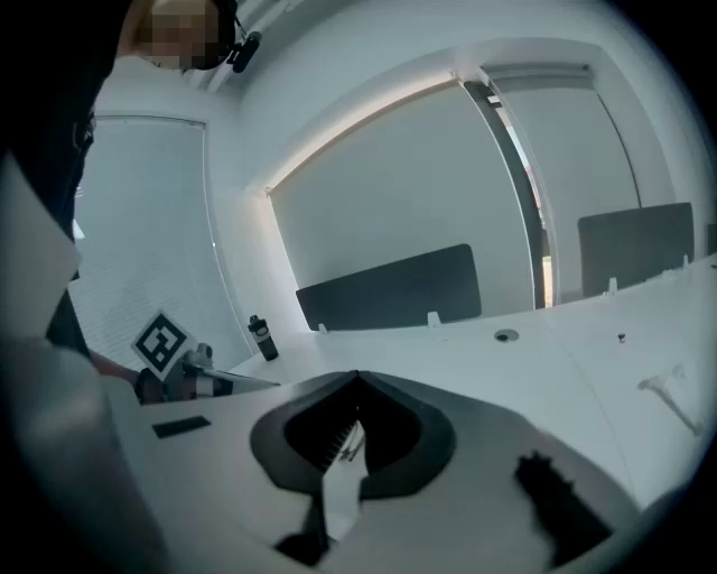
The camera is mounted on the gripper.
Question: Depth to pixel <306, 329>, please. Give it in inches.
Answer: 39.7 inches

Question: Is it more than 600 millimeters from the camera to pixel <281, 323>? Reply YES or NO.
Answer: YES

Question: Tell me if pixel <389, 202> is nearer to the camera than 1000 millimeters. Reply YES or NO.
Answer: YES

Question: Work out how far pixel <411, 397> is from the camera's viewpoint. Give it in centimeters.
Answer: 6.9 centimeters

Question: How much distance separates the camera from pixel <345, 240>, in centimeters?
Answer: 86.9 centimeters

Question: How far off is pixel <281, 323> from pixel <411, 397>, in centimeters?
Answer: 109.7 centimeters

